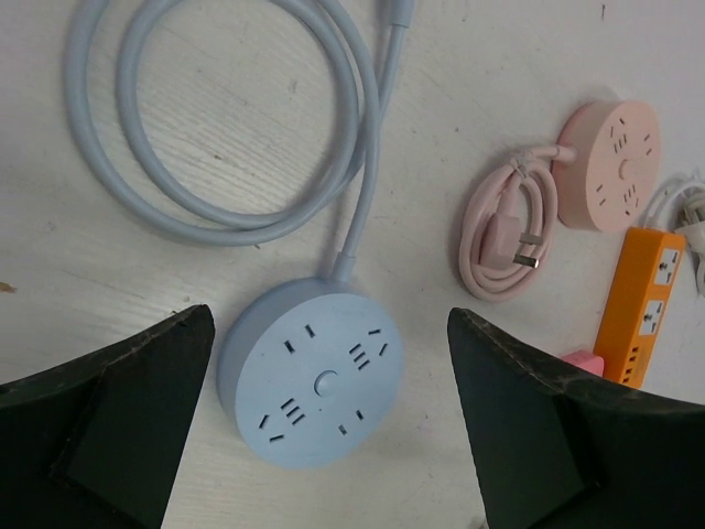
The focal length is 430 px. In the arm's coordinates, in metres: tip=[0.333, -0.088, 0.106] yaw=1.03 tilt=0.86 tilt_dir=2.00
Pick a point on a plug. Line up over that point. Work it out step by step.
Plug: at (502, 239)
Spot straight below the gripper: (240, 271)
Error right in the image ~ 0.155 m
Error up in the image ~ 0.009 m
Image right, in the arm's axes = (cos(yaw), sin(yaw)) = (cos(1.03), sin(1.03)) = (0.515, 0.857)
Image up, in the arm's axes = (-sin(yaw), cos(yaw)) = (-0.857, 0.515)
Move = error right * image right + error up * image up = 0.155 * (0.515, 0.857) + 0.009 * (-0.857, 0.515) = (0.072, 0.137) m
New position = tip + move = (0.333, -0.088) + (0.072, 0.137) = (0.405, 0.049) m
Length of the move = sqrt(0.072**2 + 0.137**2) = 0.155 m
Lined up to begin with (within 0.02 m)? 0.155 >= 0.02, so no
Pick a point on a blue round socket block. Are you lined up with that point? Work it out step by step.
Blue round socket block: at (312, 360)
Spot straight below the gripper: (240, 271)
Error right in the image ~ 0.025 m
Error up in the image ~ -0.044 m
Image right, in the arm's axes = (cos(yaw), sin(yaw)) = (cos(1.03), sin(1.03)) = (0.515, 0.857)
Image up, in the arm's axes = (-sin(yaw), cos(yaw)) = (-0.857, 0.515)
Move = error right * image right + error up * image up = 0.025 * (0.515, 0.857) + (-0.044) * (-0.857, 0.515) = (0.051, -0.001) m
New position = tip + move = (0.333, -0.088) + (0.051, -0.001) = (0.384, -0.089) m
Length of the move = sqrt(0.051**2 + (-0.001)**2) = 0.051 m
Lined up (within 0.02 m)? 0.051 >= 0.02, so no
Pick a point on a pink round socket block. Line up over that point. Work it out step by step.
Pink round socket block: at (606, 187)
Spot straight below the gripper: (240, 271)
Error right in the image ~ 0.270 m
Error up in the image ~ 0.041 m
Image right, in the arm's axes = (cos(yaw), sin(yaw)) = (cos(1.03), sin(1.03)) = (0.515, 0.857)
Image up, in the arm's axes = (-sin(yaw), cos(yaw)) = (-0.857, 0.515)
Move = error right * image right + error up * image up = 0.270 * (0.515, 0.857) + 0.041 * (-0.857, 0.515) = (0.104, 0.253) m
New position = tip + move = (0.333, -0.088) + (0.104, 0.253) = (0.437, 0.165) m
Length of the move = sqrt(0.104**2 + 0.253**2) = 0.274 m
Lined up to begin with (within 0.02 m)? 0.274 >= 0.02, so no
